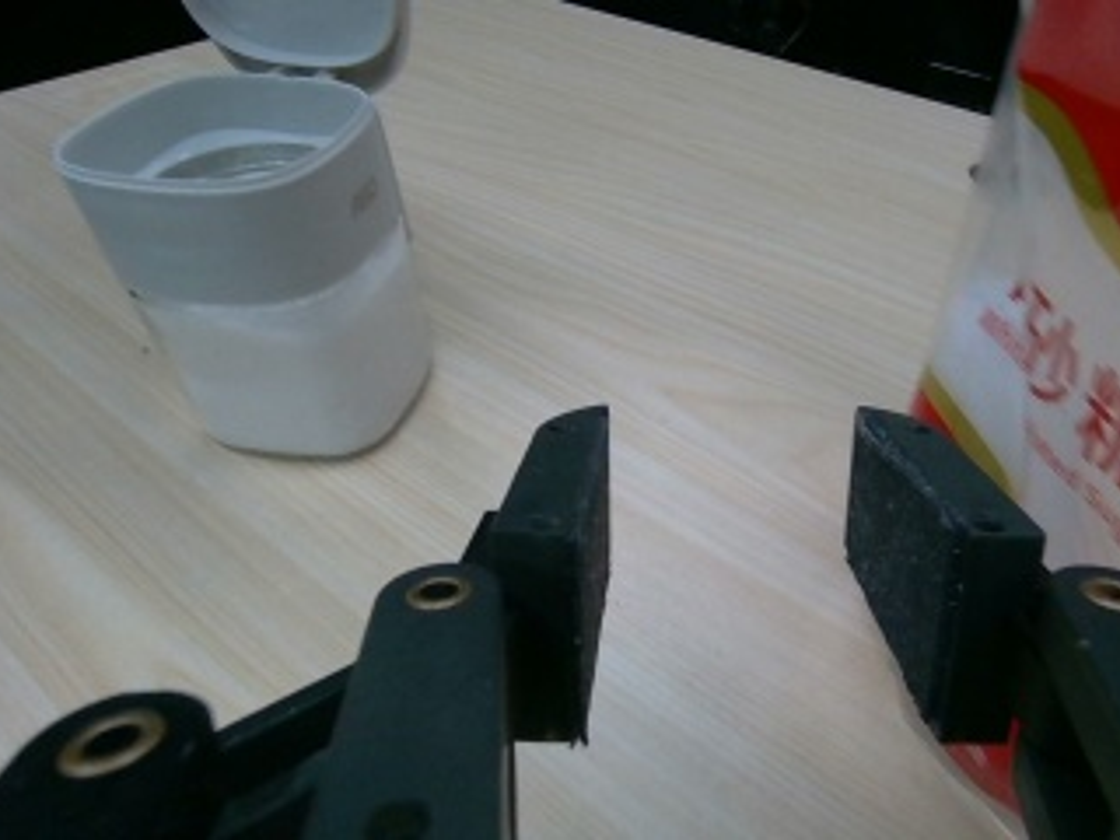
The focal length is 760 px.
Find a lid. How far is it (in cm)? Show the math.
Position in the image: (337, 40)
Edge pixels: (218, 45), (404, 45)
Size in the image = 404 − 218 = 186 px
True size ≈ 6.2 cm
Distance from the camera = focal length × true size / size in the image = 760 × 6.2 / 186 = 25.3 cm
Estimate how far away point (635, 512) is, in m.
0.251
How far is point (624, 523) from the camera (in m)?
0.248
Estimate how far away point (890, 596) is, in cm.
8.7
